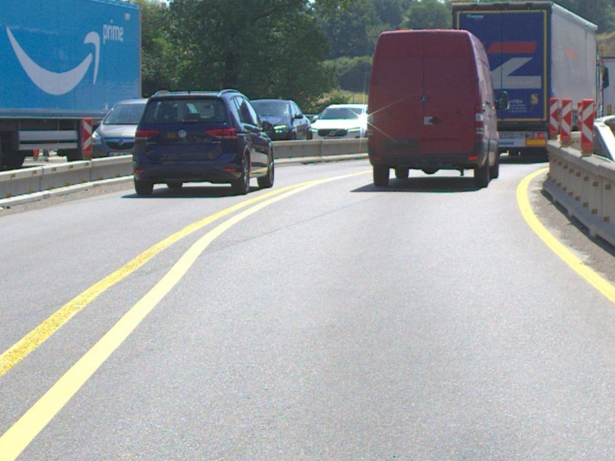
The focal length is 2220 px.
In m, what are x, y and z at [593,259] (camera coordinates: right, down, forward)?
(2.76, 0.28, 21.42)

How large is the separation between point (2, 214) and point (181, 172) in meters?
5.18

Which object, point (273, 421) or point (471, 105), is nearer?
point (273, 421)

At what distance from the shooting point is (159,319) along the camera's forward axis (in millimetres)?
15905

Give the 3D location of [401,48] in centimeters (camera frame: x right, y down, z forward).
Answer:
(155, -294, 3615)

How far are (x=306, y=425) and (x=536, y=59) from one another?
46.3 m

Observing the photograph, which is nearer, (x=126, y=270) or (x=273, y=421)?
(x=273, y=421)

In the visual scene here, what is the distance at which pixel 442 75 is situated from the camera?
36.0 m

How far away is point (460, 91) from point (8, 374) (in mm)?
23820

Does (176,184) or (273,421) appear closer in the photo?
(273,421)

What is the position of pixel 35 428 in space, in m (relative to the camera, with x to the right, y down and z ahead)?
(-1.31, 0.95, 10.69)

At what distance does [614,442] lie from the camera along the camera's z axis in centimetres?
1080

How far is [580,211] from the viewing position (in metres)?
30.3

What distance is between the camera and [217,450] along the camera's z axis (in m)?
10.2

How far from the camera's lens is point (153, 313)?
16.4 metres

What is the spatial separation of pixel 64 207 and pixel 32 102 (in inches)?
600

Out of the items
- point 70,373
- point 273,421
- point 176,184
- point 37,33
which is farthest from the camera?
point 37,33

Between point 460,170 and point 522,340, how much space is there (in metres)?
21.2

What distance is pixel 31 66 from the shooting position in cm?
4597

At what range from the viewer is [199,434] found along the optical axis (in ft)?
34.9

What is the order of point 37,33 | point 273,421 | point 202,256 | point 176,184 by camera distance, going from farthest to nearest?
point 37,33
point 176,184
point 202,256
point 273,421

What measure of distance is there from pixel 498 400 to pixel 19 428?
280 centimetres

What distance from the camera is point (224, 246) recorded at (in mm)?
23124
